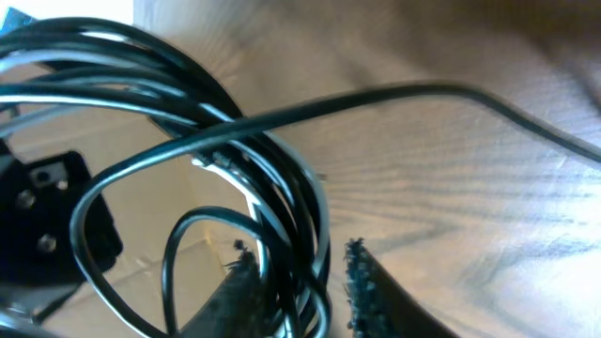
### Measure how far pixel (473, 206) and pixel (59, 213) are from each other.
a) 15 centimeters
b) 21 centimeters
b)

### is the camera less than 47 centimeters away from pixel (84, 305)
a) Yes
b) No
b)

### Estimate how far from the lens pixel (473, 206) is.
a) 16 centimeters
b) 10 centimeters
a)

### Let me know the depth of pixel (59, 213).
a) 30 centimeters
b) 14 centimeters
b)

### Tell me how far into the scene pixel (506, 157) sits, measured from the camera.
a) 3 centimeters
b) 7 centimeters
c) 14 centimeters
c)

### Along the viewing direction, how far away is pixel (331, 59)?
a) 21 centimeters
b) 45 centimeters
a)

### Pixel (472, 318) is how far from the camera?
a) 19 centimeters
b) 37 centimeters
a)

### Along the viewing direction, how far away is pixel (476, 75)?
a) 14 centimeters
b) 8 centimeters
a)

